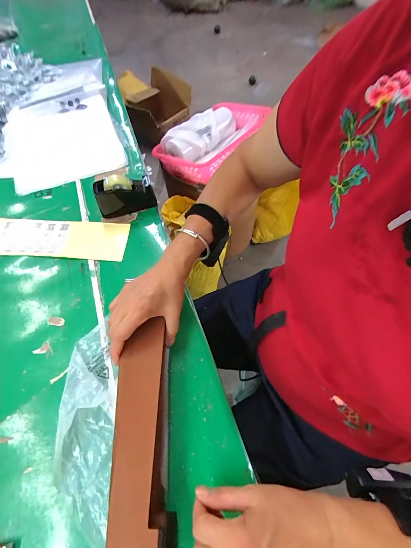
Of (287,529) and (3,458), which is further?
(3,458)

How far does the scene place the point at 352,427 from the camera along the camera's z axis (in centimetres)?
35.2

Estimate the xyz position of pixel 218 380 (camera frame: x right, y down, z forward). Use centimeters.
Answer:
(2.0, 15.9, 39.8)

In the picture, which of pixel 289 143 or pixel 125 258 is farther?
pixel 125 258

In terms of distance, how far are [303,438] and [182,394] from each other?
22.7cm

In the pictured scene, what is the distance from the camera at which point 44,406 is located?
1.269ft

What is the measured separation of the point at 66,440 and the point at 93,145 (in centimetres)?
79.8

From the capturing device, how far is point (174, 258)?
0.391 meters

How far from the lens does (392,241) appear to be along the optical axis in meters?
0.192

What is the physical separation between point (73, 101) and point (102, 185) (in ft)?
1.163

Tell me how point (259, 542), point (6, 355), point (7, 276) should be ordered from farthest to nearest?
point (7, 276) > point (6, 355) > point (259, 542)

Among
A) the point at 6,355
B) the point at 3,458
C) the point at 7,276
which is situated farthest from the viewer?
the point at 7,276

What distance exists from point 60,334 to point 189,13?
8.454ft

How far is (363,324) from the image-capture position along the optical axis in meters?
0.228

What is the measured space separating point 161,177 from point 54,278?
2.031 ft

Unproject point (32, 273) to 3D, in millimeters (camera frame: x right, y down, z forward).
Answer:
(-319, -1, 491)

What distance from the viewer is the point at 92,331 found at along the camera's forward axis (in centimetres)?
43.7

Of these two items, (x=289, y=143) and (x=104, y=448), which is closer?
(x=289, y=143)

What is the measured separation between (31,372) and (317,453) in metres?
0.466

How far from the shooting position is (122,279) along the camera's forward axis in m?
0.482

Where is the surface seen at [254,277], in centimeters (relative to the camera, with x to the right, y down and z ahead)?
(10.5, 0.8, 56.4)

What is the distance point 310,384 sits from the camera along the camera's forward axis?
0.373 m

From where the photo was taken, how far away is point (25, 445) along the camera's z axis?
0.363 meters
